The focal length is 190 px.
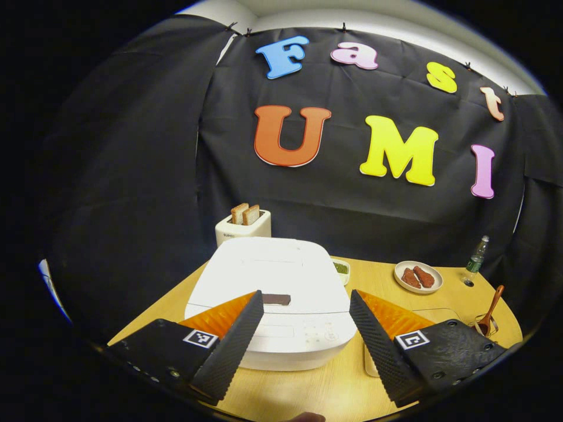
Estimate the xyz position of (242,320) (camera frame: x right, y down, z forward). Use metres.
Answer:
(-0.029, 0.079, 0.100)

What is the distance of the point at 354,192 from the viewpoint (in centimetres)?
71.4

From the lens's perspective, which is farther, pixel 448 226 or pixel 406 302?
pixel 448 226

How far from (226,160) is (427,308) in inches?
39.57

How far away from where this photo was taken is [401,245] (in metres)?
0.694

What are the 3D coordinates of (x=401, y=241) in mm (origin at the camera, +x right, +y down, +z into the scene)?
(523, 157, 691)

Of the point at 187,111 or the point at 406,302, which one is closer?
the point at 406,302

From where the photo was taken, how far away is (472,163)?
49.8cm

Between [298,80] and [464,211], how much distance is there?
1.062 metres

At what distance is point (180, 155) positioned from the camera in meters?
0.726

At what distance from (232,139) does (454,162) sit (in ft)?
3.403

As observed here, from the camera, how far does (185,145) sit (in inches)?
28.67

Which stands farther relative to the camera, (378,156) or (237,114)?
(237,114)

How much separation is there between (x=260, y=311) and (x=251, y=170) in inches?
29.17

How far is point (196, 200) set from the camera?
2.787 feet

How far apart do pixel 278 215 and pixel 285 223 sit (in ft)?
0.161

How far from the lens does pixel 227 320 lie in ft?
0.324

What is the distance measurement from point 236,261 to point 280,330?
0.605 ft

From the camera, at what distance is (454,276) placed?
44.7cm

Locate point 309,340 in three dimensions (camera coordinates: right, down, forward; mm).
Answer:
(22, 160, 156)

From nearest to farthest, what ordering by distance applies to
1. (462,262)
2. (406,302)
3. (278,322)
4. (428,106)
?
(278,322) → (406,302) → (428,106) → (462,262)

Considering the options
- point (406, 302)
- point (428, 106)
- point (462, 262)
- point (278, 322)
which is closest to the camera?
point (278, 322)

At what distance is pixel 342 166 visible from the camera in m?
0.707
